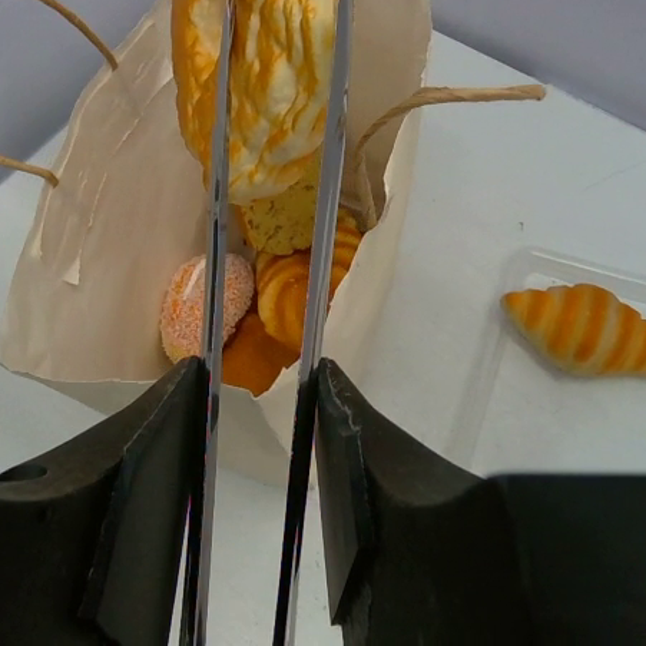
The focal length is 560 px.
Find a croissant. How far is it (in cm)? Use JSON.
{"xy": [577, 324], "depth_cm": 46.3}
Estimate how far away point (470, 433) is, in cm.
49.4
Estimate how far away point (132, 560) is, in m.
0.082
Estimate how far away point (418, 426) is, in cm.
50.2
